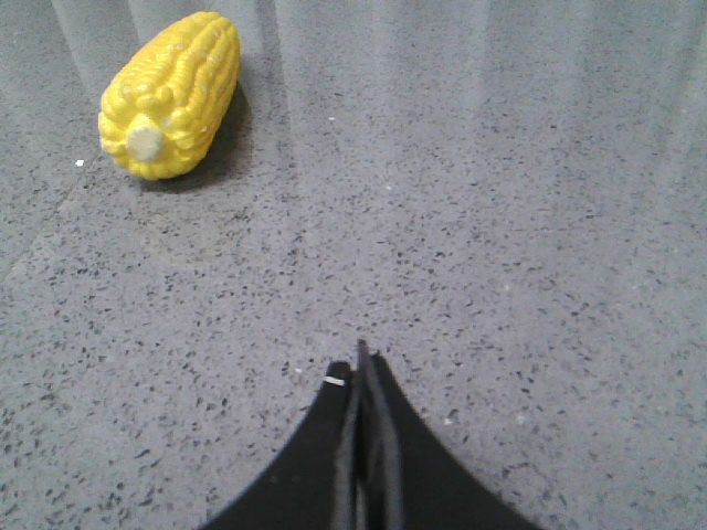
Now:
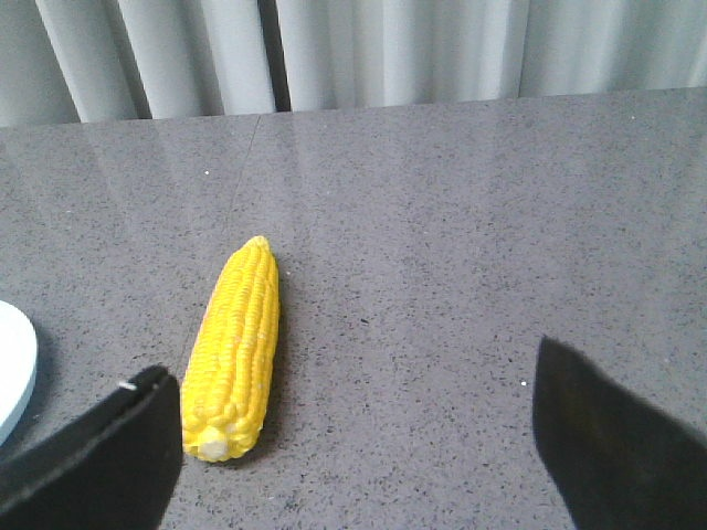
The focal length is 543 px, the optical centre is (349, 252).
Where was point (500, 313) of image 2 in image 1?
[494, 85]
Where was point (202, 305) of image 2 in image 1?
hidden
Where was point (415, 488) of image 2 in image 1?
[390, 202]
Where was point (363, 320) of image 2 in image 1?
[337, 94]
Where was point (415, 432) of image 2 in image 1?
[392, 165]
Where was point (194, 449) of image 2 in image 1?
[122, 149]
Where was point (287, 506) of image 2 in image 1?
[236, 217]
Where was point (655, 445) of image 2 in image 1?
on the gripper
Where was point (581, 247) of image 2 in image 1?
[585, 43]
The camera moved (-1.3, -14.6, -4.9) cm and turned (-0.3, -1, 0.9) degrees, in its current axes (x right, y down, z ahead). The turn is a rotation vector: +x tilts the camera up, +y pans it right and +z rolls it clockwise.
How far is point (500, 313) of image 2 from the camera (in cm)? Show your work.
Same point in image 1: (494, 85)
Lens distortion: small
Corrected for the turn = (494, 85) rotated by (0.3, 1, -0.9) degrees = (502, 79)
Disparity in y = 79 - 313 = -234 px
Pixels from centre = 79 - 252 = -173 px
Depth = (focal length * move down - pixels from centre * move ahead) / disparity = (543 * (-14.6) - (-173) * (-4.9)) / (-234) = (-7927.8 - 847.7) / (-234) = -8775.5 / (-234) = 37.5 cm
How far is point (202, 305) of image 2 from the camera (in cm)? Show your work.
Same point in image 1: hidden, so can't triangulate
Depth by eye ≈ 40.5 cm
